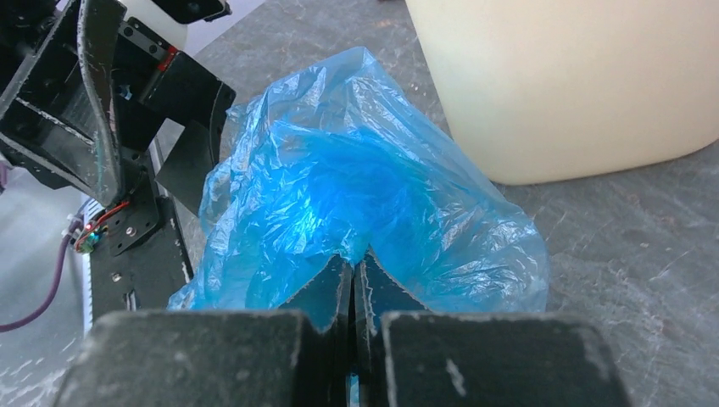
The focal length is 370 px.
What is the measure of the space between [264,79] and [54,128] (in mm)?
312

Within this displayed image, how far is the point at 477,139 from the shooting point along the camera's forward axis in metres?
0.24

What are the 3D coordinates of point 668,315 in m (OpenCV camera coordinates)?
(0.176, 0.063, 0.205)

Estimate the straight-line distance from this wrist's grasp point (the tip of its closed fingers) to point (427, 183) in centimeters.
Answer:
4.0

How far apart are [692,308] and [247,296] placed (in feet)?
0.79

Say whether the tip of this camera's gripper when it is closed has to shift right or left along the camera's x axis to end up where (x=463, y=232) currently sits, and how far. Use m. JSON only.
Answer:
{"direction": "right", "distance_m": 0.046}

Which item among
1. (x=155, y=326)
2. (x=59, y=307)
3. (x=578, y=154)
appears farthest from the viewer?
(x=59, y=307)

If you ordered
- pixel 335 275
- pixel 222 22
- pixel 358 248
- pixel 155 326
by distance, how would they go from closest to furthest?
pixel 155 326 < pixel 335 275 < pixel 358 248 < pixel 222 22

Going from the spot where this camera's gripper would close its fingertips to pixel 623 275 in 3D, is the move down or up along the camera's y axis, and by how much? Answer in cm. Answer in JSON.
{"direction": "down", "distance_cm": 2.7}

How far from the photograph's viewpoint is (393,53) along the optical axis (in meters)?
0.41

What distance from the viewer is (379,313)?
0.248ft

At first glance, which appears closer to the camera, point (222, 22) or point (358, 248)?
point (358, 248)

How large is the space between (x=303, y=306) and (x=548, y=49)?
0.517 feet

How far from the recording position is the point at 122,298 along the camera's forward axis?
372mm

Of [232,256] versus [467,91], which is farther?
[467,91]

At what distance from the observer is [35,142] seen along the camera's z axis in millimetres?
208

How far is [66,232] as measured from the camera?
0.47 meters

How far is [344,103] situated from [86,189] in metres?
0.15

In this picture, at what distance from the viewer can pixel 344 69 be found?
0.541ft

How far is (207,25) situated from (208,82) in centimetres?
44.8

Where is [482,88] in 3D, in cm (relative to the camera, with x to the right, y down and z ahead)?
(6.7, -6.2, 19.5)

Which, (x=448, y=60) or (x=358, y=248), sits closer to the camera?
(x=358, y=248)

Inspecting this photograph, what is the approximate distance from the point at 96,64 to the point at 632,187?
0.34 metres

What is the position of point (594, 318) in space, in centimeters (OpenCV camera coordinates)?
(14.2, 6.8, 21.7)

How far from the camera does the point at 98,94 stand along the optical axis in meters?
0.20

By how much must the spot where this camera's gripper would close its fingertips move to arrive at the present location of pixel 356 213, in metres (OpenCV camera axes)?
(0.001, -0.013, 0.003)

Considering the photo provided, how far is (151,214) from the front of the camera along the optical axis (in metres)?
0.42
